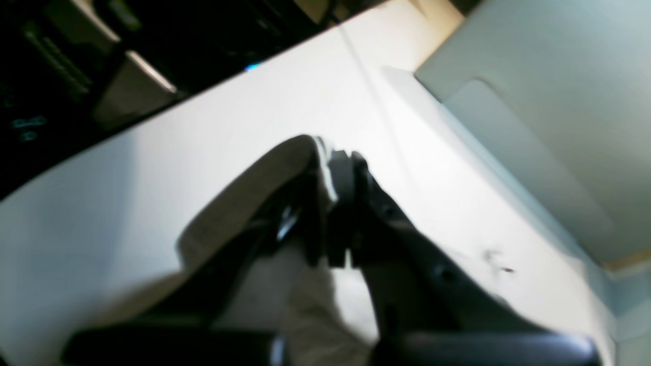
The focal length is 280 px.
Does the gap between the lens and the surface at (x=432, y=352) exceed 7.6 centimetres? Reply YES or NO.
NO

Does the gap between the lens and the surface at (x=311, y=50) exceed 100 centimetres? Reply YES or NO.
NO

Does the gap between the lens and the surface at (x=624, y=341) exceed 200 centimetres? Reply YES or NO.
NO

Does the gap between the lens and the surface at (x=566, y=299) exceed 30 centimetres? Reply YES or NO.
YES

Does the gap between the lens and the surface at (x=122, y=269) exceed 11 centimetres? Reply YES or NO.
YES

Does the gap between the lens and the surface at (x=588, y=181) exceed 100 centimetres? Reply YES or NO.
NO

